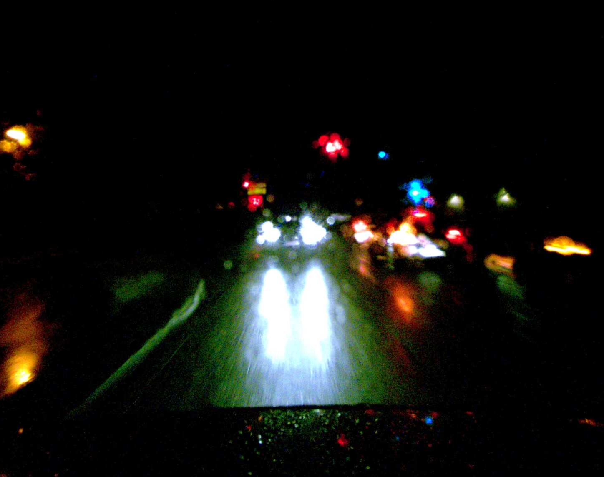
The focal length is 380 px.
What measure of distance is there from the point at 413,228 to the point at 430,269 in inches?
41.7

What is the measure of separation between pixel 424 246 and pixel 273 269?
4452mm

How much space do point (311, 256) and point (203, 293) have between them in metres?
6.68

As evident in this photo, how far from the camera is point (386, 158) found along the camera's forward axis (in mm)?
26688

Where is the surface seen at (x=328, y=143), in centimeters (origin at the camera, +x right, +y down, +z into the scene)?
(187, -662, 2623)

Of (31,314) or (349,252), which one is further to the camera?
(349,252)

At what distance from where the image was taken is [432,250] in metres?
9.20

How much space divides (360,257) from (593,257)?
10422 millimetres

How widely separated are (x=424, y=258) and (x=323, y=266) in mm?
3388

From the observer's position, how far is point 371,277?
9408 millimetres

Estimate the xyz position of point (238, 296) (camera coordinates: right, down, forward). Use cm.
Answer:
(-128, 118, 783)

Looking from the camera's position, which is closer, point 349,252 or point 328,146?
point 349,252

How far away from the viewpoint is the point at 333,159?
2643 cm

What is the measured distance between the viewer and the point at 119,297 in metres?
7.28

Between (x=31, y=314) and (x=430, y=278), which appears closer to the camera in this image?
(x=31, y=314)

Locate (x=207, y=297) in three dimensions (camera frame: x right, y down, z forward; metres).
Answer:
(-1.93, 1.21, 7.88)

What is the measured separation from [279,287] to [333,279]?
1480 millimetres

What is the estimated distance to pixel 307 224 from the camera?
562 inches

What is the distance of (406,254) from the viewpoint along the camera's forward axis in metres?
9.22

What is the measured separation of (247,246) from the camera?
19.2 meters

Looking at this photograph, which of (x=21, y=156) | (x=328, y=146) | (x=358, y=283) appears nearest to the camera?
(x=358, y=283)

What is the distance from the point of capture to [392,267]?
9709 mm

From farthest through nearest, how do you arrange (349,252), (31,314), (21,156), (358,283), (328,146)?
(21,156)
(328,146)
(349,252)
(358,283)
(31,314)
